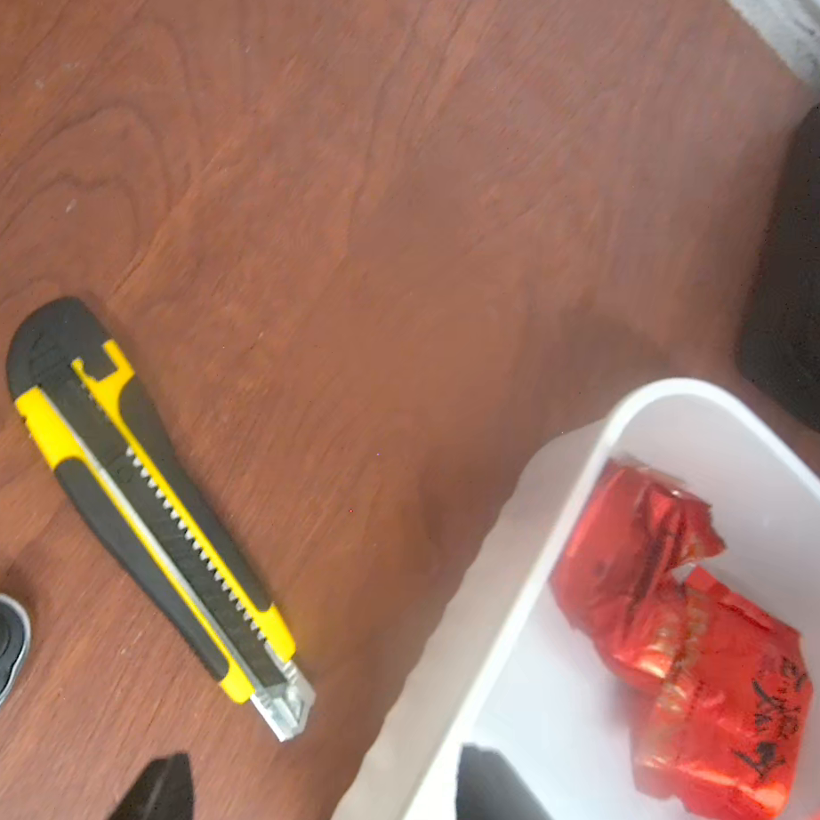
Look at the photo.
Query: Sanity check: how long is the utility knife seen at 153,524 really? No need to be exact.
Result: Around 17 cm
